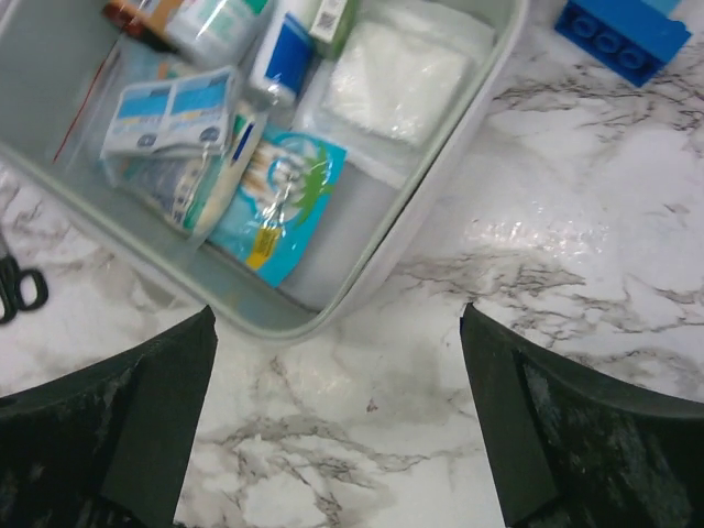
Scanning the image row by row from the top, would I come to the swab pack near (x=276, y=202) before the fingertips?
Yep.
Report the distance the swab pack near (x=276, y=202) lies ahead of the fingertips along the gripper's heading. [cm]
11.8 cm.
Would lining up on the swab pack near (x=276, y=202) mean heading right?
Nope.
